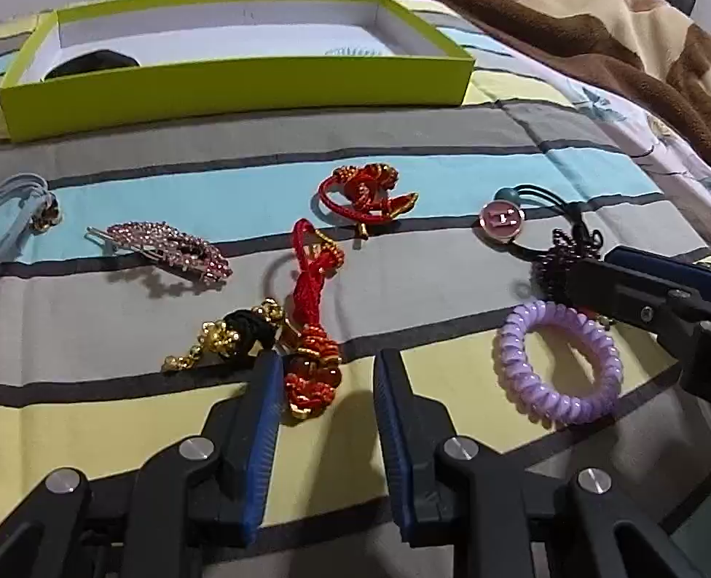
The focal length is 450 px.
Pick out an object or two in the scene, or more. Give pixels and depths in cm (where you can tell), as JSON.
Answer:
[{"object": "green open box", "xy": [231, 74], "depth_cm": 20.0}, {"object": "blue hair tie", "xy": [1, 220]}, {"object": "purple spiral hair tie", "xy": [559, 362]}, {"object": "red-gold ornament", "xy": [366, 194], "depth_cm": 18.4}, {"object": "brown blanket", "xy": [624, 38], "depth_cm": 59.6}, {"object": "black-and-gold charm", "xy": [238, 333], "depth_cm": 12.9}]

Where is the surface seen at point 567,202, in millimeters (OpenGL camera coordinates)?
(117, 45, -224)

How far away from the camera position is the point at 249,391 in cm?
9.9

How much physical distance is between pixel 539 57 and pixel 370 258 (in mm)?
588

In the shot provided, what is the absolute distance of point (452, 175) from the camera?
0.217 meters

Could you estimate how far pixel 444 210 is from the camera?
198mm

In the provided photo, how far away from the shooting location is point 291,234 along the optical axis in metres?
0.172

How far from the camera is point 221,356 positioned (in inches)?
5.14

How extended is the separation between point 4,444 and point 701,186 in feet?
2.137

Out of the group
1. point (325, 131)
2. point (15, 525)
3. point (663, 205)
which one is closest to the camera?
point (15, 525)

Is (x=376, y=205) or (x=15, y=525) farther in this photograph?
(x=376, y=205)

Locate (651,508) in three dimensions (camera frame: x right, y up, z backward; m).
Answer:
(0.104, -0.079, -0.118)

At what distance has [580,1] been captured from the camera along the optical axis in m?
0.629

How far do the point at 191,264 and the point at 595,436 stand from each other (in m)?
0.152

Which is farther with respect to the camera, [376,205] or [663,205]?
[663,205]

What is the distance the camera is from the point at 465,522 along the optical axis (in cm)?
6.6

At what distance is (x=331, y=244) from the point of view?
0.164 m

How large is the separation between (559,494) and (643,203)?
239 mm
